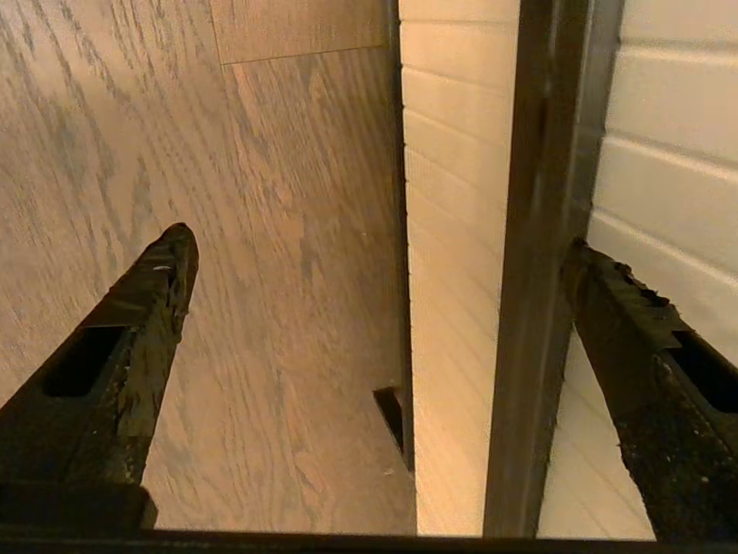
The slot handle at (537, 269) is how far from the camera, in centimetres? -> 15.2 cm
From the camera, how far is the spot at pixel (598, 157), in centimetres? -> 13.3 cm
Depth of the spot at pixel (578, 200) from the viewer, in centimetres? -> 13.8 cm
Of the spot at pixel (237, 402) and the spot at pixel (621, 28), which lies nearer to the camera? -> the spot at pixel (621, 28)
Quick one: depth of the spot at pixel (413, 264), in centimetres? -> 31.3 cm
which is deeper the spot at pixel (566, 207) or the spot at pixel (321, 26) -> the spot at pixel (321, 26)
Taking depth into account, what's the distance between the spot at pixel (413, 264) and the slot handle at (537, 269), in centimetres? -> 16.2 cm
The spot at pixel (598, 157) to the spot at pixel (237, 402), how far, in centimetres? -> 42.1 cm
